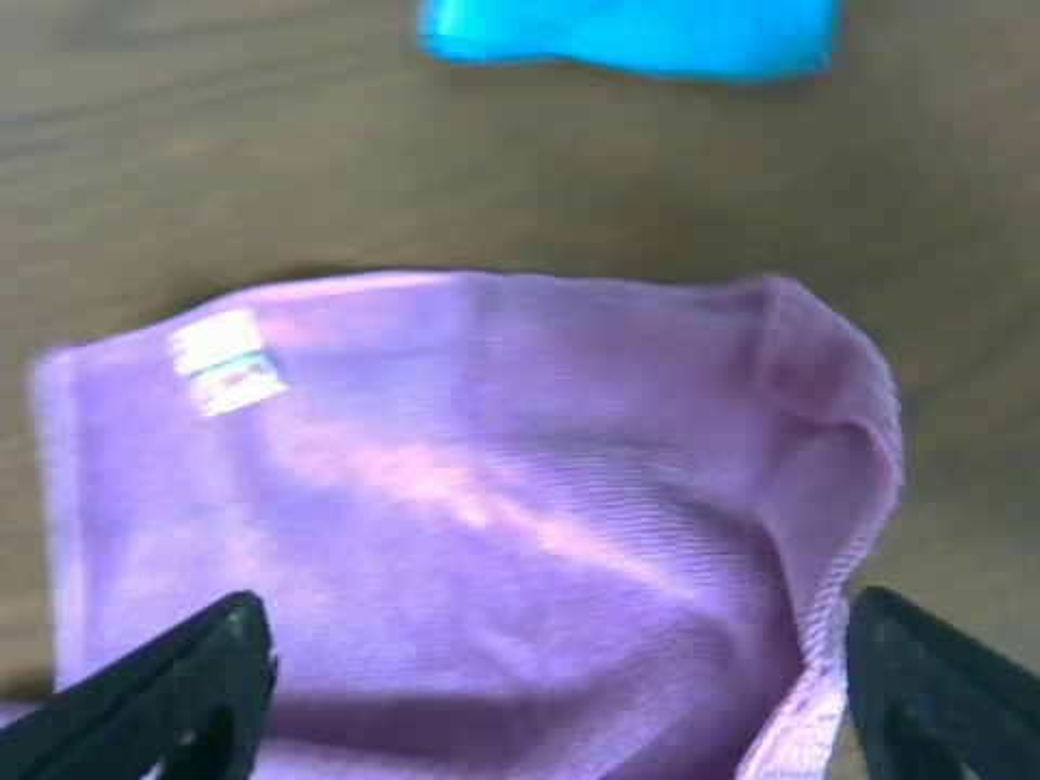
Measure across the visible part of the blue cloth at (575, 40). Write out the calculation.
Physical size ≈ 14.2 cm
Opposite edges: (421, 40), (830, 40)
Apparent size = 830 - 421 = 409 px
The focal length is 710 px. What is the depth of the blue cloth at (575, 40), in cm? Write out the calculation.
Distance from the camera = focal length × physical size / apparent size = 710 × 14.2 / 409 = 24.7 cm
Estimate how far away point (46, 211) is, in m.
0.26
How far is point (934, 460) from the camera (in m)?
0.22
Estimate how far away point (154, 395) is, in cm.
23.6
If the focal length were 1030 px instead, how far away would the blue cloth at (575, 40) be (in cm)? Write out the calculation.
Distance from the camera = focal length × physical size / apparent size = 1030 × 14.2 / 409 = 35.8 cm
